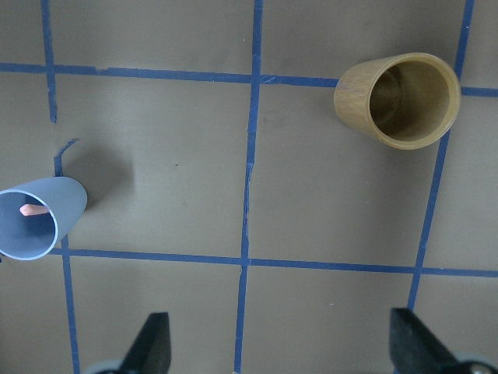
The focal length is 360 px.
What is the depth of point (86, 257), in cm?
49.9
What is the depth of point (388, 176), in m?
0.461
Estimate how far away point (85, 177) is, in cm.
46.7
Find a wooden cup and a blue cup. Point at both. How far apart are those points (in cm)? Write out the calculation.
Wooden cup: at (400, 99), depth ≈ 41.7 cm
Blue cup: at (28, 238), depth ≈ 41.2 cm
Offset across the image ≈ 45.5 cm
Depth offset = 41.7 - 41.2 = 0.5 cm
Distance = √(offset across the image² + depth offset²) = √(45.5² + 0.5²) = 45.5 cm
